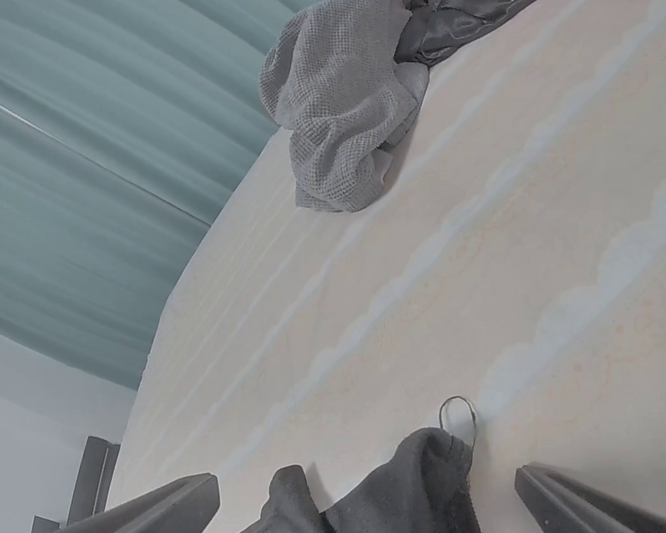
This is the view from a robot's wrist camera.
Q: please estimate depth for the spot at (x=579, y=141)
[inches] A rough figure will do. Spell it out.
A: five inches
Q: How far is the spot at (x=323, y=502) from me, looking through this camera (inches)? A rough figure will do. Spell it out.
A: five inches
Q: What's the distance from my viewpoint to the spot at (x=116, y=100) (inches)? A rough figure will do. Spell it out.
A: fifty-one inches
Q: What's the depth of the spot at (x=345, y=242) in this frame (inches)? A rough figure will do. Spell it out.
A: nine inches
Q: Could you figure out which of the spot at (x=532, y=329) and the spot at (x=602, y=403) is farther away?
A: the spot at (x=532, y=329)
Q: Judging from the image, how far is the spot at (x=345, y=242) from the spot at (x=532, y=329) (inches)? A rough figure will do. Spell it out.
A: six inches
